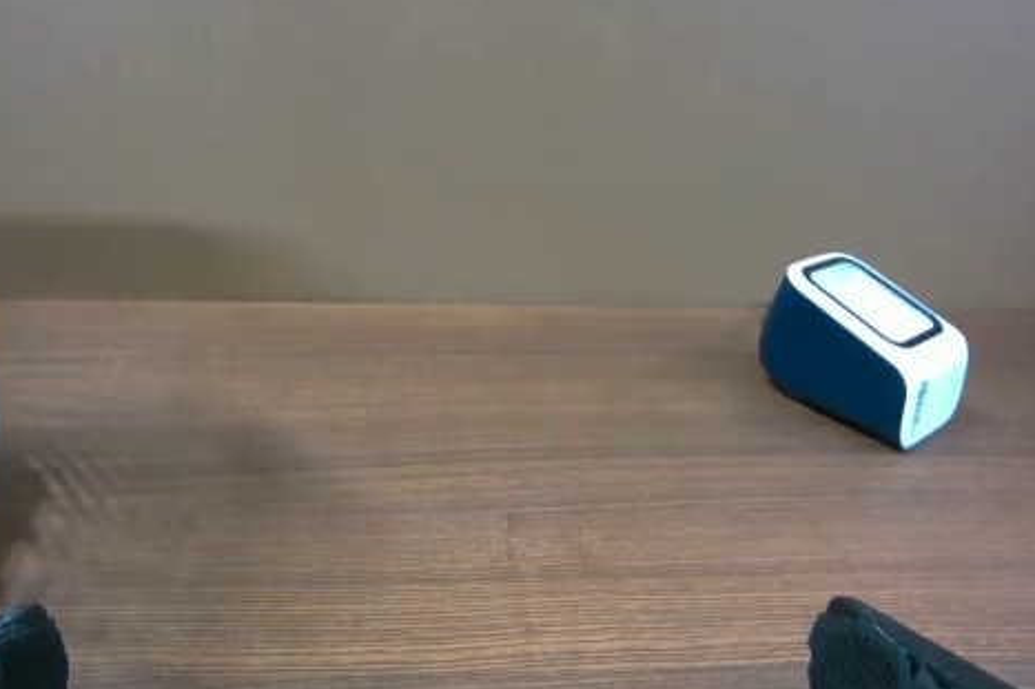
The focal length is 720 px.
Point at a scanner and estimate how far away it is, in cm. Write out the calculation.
Location: (865, 351)
Edges: (772, 303), (961, 395)
Apparent size = √((961 - 772)² + (395 - 303)²) = 210 px
Actual size ≈ 13.3 cm
Distance = focal length · actual size / apparent size = 720 · 13.3 / 210 = 45.6 cm
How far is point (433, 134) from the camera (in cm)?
56.8
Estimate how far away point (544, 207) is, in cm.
60.3
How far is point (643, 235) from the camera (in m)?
0.620
